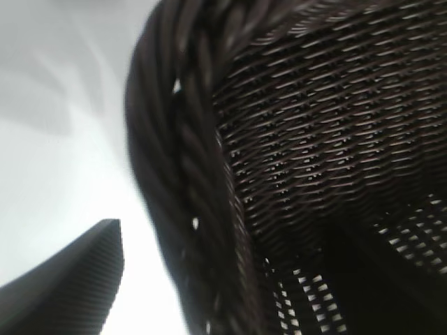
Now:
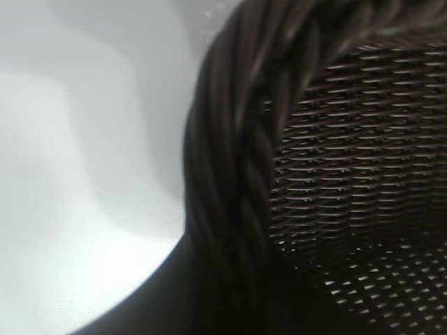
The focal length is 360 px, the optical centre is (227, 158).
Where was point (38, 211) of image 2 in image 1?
[44, 187]
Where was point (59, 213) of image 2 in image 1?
[67, 190]
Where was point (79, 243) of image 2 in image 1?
[87, 221]
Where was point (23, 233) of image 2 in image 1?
[29, 210]
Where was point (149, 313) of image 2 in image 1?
on the gripper
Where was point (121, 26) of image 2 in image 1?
out of view
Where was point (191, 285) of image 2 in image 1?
on the gripper
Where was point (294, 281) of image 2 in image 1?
on the gripper
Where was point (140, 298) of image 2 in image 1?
on the gripper
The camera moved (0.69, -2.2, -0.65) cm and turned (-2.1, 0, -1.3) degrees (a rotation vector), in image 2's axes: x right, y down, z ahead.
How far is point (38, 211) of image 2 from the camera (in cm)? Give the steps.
Match in image 1: (44, 187)
Lens distortion: small
Without the rotation = (44, 187) rotated by (2.1, 0, 1.3) degrees = (44, 170)
Parallax in y = 170 − 211 = -41 px
Pixels from centre = 170 − 158 = 12 px
Depth = (focal length × move down − pixels from centre × move ahead) / parallax = (360 × (-2.2) − 12 × (-0.65)) / (-41) = (-792 − (-7.8)) / (-41) = -784.2 / (-41) = 19.1 cm
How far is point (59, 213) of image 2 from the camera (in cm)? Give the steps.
Match in image 1: (67, 190)
Lens distortion: small
Without the rotation = (67, 190) rotated by (2.1, 0, 1.3) degrees = (67, 173)
Parallax in y = 173 − 213 = -40 px
Pixels from centre = 173 − 158 = 15 px
Depth = (focal length × move down − pixels from centre × move ahead) / parallax = (360 × (-2.2) − 15 × (-0.65)) / (-40) = (-792 − (-9.75)) / (-40) = -782.25 / (-40) = 19.6 cm
